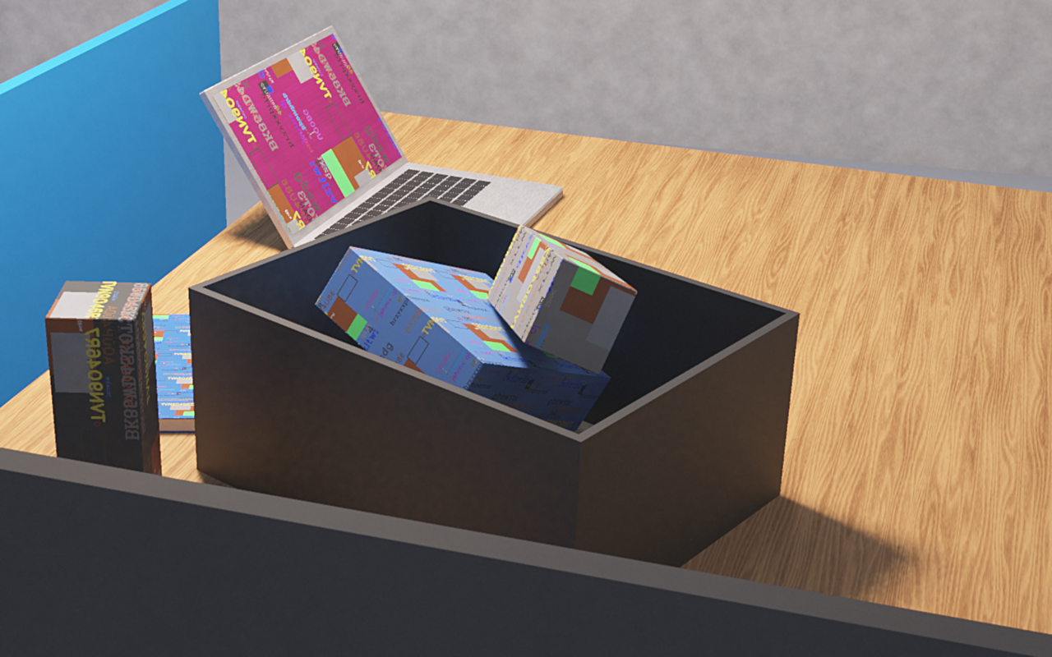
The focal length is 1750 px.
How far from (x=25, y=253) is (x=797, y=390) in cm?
93.7

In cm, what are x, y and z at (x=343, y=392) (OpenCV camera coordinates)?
(-14.1, 4.9, 134.6)

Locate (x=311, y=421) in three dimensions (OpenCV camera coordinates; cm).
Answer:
(-17.0, 7.4, 138.1)

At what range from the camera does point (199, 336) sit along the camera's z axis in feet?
4.716

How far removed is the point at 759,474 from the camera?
57.03 inches

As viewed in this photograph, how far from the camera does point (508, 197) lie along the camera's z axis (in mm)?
2109

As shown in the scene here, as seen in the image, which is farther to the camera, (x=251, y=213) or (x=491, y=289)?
(x=251, y=213)

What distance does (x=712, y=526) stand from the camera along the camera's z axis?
1406 millimetres

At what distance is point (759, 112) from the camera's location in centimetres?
484.0

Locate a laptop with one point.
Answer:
(339, 149)

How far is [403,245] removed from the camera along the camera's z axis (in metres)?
1.622

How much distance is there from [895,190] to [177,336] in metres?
0.975

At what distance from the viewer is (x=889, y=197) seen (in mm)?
2193

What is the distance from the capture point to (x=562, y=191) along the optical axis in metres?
2.146

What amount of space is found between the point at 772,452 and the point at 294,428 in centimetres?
39.7

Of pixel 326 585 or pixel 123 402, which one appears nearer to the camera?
pixel 326 585

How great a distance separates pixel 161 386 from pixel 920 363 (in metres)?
0.743

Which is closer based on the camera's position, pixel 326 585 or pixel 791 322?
pixel 326 585
